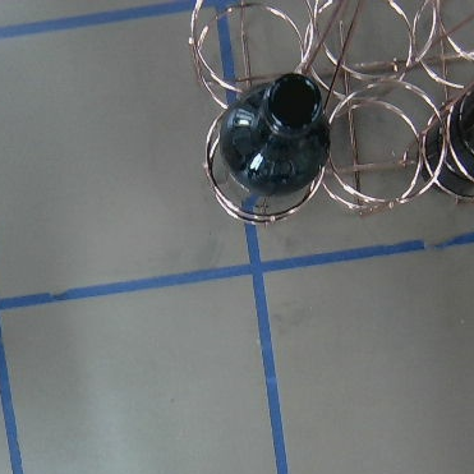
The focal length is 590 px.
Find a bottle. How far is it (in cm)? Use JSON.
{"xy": [265, 147], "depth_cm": 34.9}
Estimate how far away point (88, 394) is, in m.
0.549
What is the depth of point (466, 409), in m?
0.549
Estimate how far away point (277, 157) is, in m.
0.351
